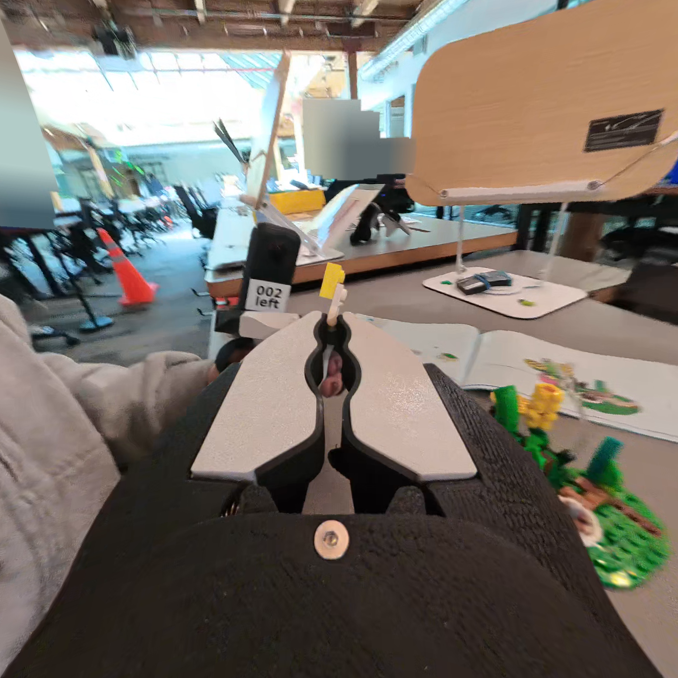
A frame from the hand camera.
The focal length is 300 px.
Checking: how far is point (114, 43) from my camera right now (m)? around 3.761 m
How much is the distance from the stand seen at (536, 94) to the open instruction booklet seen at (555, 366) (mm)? around 386 mm
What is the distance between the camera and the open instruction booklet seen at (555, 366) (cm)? around 32.4 cm
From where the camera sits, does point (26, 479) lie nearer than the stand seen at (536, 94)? yes
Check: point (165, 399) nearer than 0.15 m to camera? no
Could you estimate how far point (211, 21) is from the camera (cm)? around 421.8 cm
